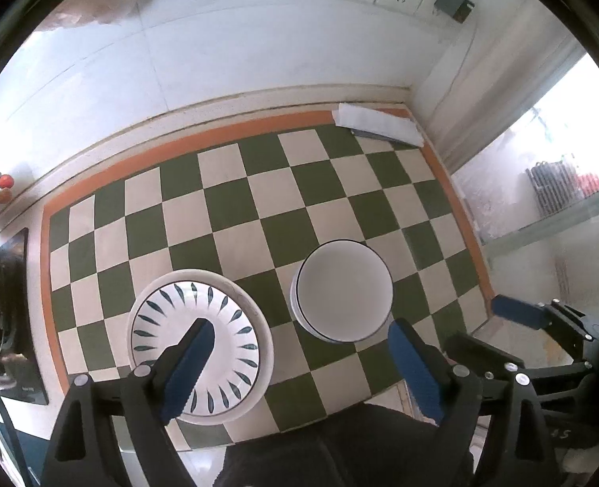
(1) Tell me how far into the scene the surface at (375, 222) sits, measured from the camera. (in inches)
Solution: About 15.5 inches.
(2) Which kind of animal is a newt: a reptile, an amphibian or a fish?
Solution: An amphibian
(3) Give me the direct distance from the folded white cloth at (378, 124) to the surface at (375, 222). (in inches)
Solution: About 8.8 inches.
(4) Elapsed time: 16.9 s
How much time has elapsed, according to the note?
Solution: The elapsed time is 16.9 s.
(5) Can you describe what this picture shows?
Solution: Seen from above through a wide-angle lens, a white plate with a leaf-like pattern and some plain white dishware sit on a green and cream checkered surface, with dark gripper arms with blue pads reaching in from the bottom.
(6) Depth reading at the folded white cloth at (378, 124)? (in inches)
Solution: About 17.5 inches.
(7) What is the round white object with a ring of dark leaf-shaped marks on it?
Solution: It is a decorated plate.
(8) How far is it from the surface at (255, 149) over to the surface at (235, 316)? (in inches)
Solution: About 11.1 inches.
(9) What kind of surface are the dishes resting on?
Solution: A green and cream checkered surface
